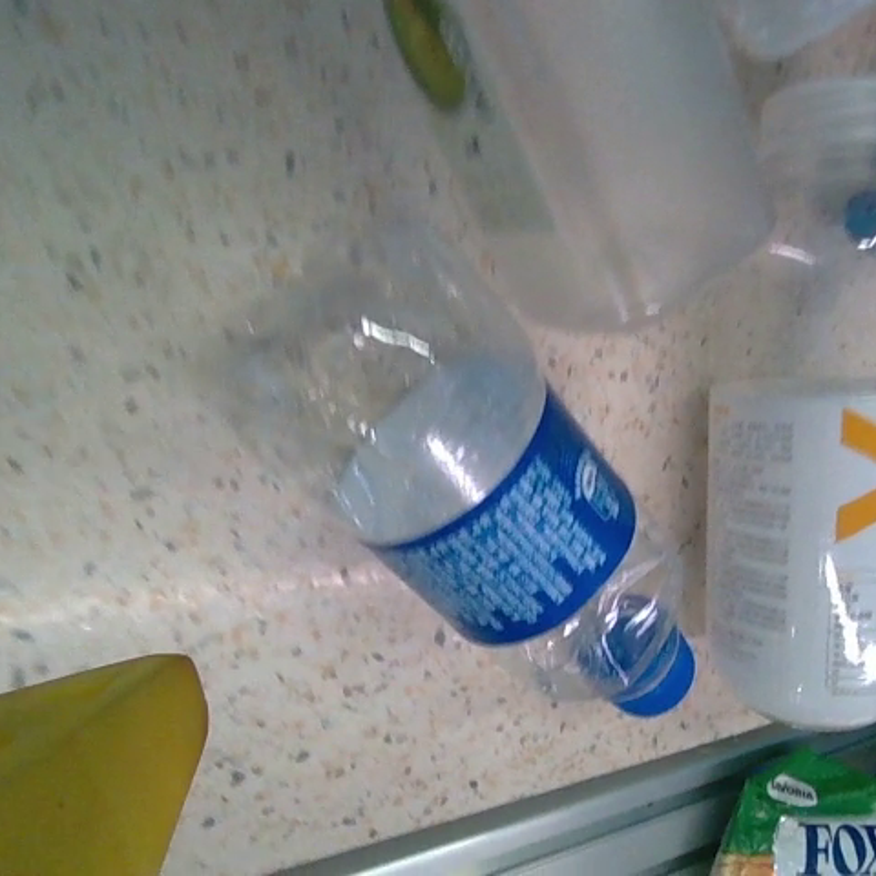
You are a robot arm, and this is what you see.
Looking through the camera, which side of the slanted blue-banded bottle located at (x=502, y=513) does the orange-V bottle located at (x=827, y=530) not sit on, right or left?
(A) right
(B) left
B

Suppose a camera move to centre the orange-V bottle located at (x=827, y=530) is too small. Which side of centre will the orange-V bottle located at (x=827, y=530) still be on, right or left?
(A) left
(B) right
B

